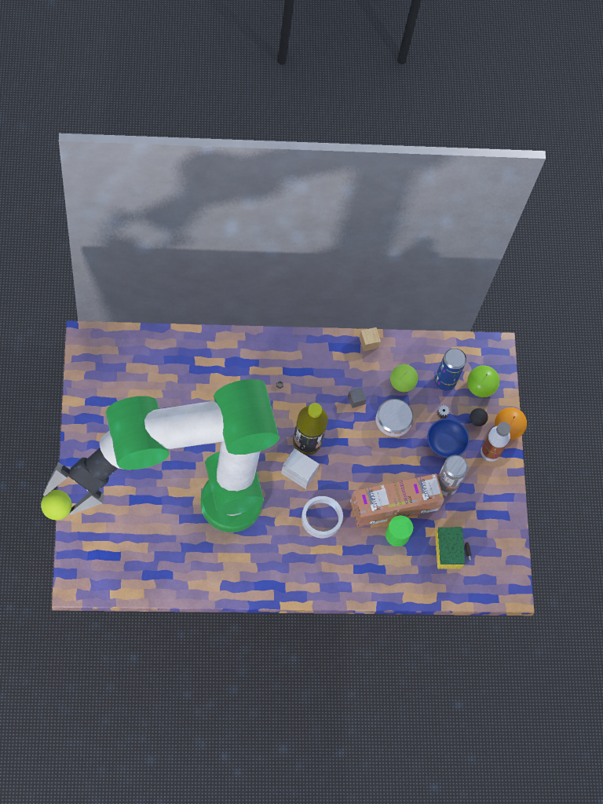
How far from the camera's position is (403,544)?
11.510 ft

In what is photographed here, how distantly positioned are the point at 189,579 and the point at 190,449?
309 mm

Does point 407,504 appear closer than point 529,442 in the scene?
Yes

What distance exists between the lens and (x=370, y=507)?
11.379ft

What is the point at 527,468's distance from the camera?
4.417 meters

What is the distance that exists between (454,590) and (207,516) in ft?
1.892

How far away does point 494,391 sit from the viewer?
363.6cm

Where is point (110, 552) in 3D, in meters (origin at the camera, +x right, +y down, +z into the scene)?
(-0.424, 0.334, 3.452)

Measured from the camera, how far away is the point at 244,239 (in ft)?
12.647

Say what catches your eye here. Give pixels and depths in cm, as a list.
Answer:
- ball (478, 417): 361.0 cm
- bottle (310, 429): 344.8 cm

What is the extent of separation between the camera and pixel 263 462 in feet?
11.697

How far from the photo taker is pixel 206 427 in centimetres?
302.6

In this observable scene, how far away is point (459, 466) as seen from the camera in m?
3.458

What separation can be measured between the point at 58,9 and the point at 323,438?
2046 millimetres

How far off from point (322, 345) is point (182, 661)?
997 millimetres

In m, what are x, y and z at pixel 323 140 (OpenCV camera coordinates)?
(0.069, -0.804, 4.777)

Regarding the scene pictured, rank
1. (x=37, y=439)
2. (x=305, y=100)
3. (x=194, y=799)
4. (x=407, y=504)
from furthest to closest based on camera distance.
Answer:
1. (x=305, y=100)
2. (x=37, y=439)
3. (x=194, y=799)
4. (x=407, y=504)

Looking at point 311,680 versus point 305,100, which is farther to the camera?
point 305,100
